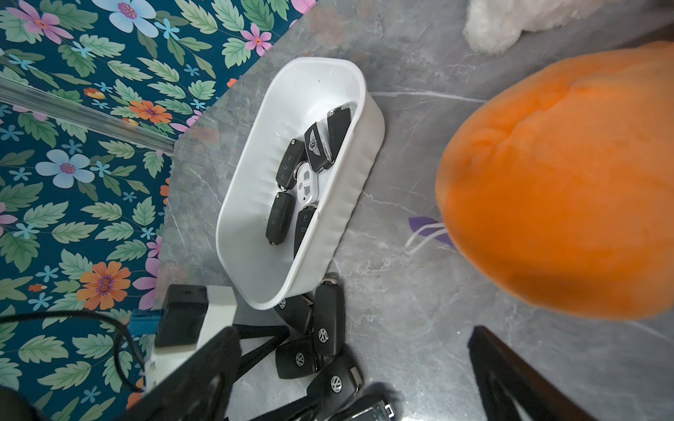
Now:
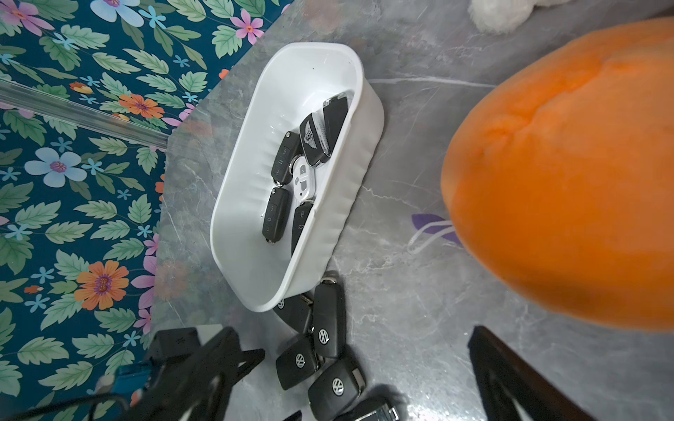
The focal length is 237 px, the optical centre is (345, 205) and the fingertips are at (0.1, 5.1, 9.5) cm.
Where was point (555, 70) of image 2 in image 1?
[531, 91]
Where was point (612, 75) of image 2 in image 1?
[577, 97]
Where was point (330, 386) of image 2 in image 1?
[328, 384]
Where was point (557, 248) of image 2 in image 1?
[533, 245]
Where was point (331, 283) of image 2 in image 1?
[331, 284]
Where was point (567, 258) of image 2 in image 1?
[541, 254]
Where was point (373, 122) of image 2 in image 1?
[374, 132]
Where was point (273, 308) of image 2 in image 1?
[275, 307]
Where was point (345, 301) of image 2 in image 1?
[344, 302]
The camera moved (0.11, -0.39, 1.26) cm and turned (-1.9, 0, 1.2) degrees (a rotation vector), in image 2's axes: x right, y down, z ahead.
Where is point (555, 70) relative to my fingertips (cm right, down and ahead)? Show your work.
Match in image 1: (531, 91)
Lens distortion: small
With the camera's turn undone = (531, 91) rotated by (1.9, 0, -1.2) degrees = (532, 77)
Disparity in x = 532 - 555 = -23 px
Pixels from centre = 532 - 345 = 187 px
Depth = (focal length * move right - pixels from centre * move ahead) / disparity = (237 * 0.11 - 187 * 1.26) / (-23) = (26.07 - 235.62) / (-23) = -209.55 / (-23) = 9.1 cm
Right of the camera ~ 8.1 cm
Down from the camera ~ -4.9 cm
From the fingertips = (right, down, depth) - fingertips = (8.1, -4.9, 9.1) - (0.1, 5.1, 9.5) = (8.0, -10.0, -0.4) cm
Is that point where the fingertips would close? no
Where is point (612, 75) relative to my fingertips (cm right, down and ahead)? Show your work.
Match in image 1: (577, 97)
Lens distortion: small
With the camera's turn undone = (577, 97) rotated by (1.9, 0, -1.2) degrees = (578, 82)
Disparity in x = 578 - 612 = -34 px
Pixels from centre = 578 - 345 = 233 px
Depth = (focal length * move right - pixels from centre * move ahead) / disparity = (237 * 0.11 - 233 * 1.26) / (-34) = (26.07 - 293.58) / (-34) = -267.51 / (-34) = 7.9 cm
Right of the camera ~ 9.0 cm
Down from the camera ~ -4.1 cm
From the fingertips = (right, down, depth) - fingertips = (9.0, -4.1, 7.9) - (0.1, 5.1, 9.5) = (8.9, -9.2, -1.6) cm
Is that point where the fingertips would close? no
